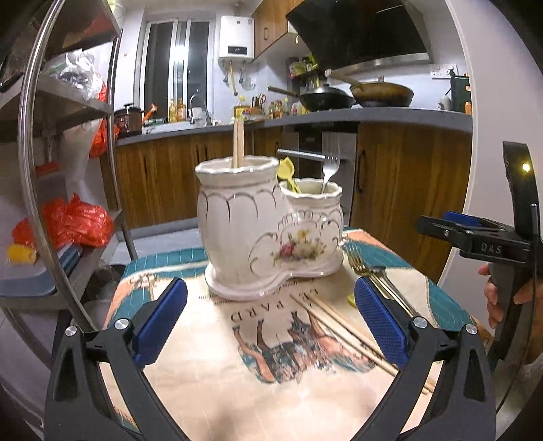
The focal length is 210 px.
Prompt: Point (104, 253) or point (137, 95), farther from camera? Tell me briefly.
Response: In this photo, of point (104, 253) and point (137, 95), the more distant one is point (137, 95).

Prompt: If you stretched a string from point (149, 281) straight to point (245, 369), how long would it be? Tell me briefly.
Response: The straight-line distance between point (149, 281) and point (245, 369) is 18 cm.

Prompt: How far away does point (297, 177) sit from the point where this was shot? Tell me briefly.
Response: Looking through the camera, point (297, 177) is about 105 cm away.

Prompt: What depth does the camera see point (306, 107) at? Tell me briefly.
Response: Point (306, 107) appears at a camera distance of 113 cm.

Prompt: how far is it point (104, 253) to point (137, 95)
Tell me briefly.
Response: A string stretched from point (104, 253) to point (137, 95) would measure 156 cm.

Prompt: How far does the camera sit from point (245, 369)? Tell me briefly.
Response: The estimated depth of point (245, 369) from the camera is 15 cm.

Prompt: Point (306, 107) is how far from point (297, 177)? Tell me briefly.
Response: The Euclidean distance from point (297, 177) to point (306, 107) measures 49 cm.

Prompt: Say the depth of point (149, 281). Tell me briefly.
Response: The depth of point (149, 281) is 24 cm.

